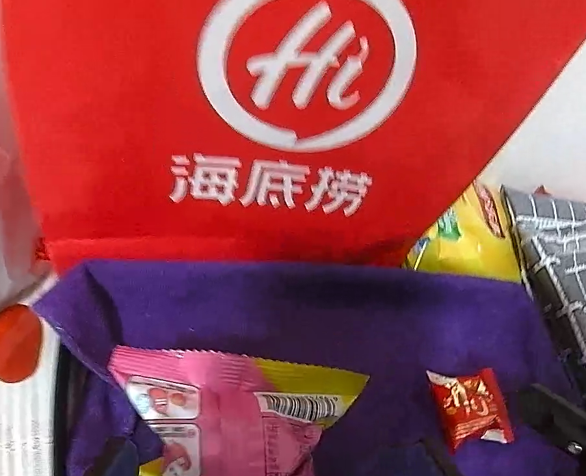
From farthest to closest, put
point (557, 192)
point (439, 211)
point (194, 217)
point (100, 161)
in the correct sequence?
point (557, 192) → point (439, 211) → point (194, 217) → point (100, 161)

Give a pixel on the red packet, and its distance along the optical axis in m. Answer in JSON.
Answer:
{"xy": [473, 408], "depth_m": 0.212}

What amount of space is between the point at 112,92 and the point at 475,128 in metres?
0.160

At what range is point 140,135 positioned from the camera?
0.496ft

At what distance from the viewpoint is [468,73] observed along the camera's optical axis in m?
0.154

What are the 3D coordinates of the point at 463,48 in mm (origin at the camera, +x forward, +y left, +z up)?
(144, -70, 83)

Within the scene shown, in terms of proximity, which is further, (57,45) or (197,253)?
(197,253)

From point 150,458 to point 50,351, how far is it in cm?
8.5

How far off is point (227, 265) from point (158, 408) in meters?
0.097

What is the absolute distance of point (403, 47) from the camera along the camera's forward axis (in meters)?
0.143

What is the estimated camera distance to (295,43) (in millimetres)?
136

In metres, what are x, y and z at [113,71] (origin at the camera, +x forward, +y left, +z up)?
(0.126, 0.062, 0.064)

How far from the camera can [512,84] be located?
0.517 feet

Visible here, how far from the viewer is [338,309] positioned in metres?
0.248

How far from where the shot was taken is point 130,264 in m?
0.197

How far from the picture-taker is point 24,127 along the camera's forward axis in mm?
128

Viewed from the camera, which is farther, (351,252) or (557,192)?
(557,192)

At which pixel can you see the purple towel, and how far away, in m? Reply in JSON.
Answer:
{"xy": [313, 320], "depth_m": 0.242}

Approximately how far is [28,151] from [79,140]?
0.023 m
